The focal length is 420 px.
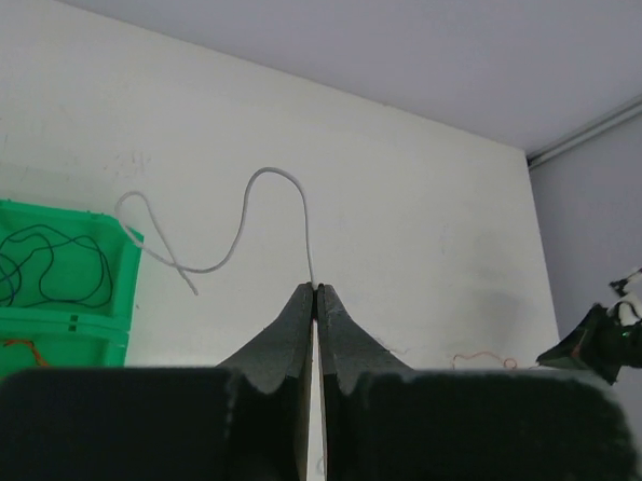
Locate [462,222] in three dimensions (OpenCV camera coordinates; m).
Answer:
(0.278, -0.035, 0.831)

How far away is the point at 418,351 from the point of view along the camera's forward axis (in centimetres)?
69.0

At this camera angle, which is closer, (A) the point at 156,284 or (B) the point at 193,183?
(A) the point at 156,284

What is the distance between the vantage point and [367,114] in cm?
80.4

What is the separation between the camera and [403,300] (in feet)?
2.32

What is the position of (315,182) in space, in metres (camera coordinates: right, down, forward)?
(-0.009, -0.095, 0.701)

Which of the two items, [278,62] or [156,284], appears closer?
[156,284]

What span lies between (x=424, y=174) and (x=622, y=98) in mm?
420

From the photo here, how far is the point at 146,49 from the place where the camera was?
63.8 centimetres

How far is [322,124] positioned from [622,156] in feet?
2.05

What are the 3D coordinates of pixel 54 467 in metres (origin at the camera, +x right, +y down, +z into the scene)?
(-0.019, 0.016, 0.029)

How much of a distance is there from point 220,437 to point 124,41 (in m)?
0.73

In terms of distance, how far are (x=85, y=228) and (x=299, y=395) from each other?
49.4cm

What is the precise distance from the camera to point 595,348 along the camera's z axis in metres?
0.60

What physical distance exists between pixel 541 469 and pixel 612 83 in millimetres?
974

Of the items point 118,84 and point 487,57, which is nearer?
point 118,84

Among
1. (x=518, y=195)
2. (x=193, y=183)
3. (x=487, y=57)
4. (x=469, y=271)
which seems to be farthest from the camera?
(x=518, y=195)

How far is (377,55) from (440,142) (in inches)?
9.82

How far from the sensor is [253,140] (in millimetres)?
672

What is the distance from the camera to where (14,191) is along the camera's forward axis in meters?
0.50

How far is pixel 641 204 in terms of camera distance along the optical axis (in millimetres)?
814

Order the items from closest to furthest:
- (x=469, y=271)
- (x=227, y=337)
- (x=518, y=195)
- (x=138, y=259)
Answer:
(x=138, y=259)
(x=227, y=337)
(x=469, y=271)
(x=518, y=195)

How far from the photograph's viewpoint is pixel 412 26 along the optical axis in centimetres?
65.3
